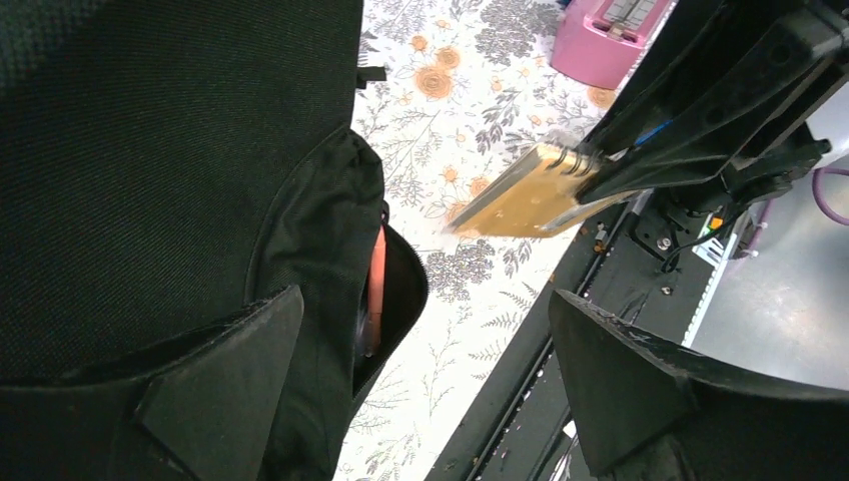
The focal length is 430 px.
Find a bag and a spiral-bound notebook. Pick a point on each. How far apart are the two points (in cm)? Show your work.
Bag: at (192, 212), depth ≈ 17.0 cm
Spiral-bound notebook: at (526, 205), depth ≈ 24.7 cm
Offset in the image plane ≈ 15.0 cm
Depth offset = 24.7 - 17.0 = 7.7 cm
Straight-line distance = √(offset in the image plane² + depth offset²) = √(15.0² + 7.7²) = 16.9 cm
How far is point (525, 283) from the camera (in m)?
0.453
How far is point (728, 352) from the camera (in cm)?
47.7
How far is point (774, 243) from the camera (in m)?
0.535
